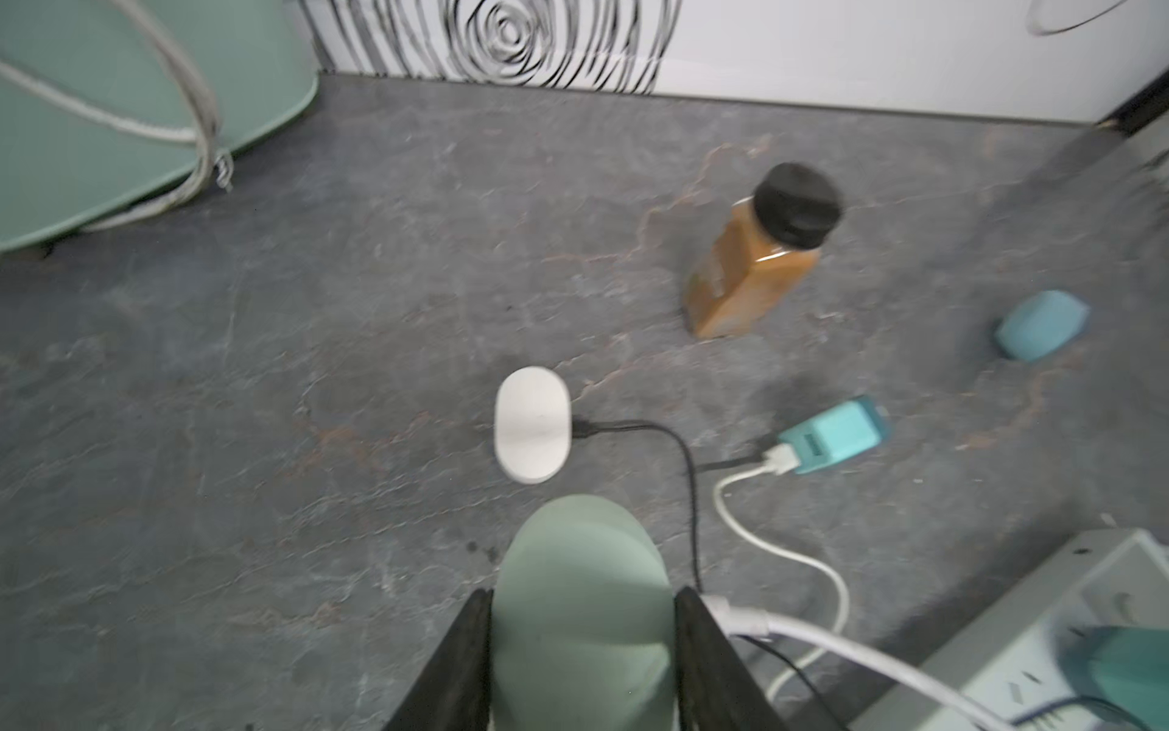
1. If the loose adapter were pushed a little toward the left edge of the frame, would it get farther from the centre?
no
2. Suppose the image is mirrored top-to-bottom; is the jar then positioned higher in it than the loose adapter?
no
3. After a pan to centre the loose adapter that stops halfway, on which side of centre does the loose adapter remain, right or left?
right
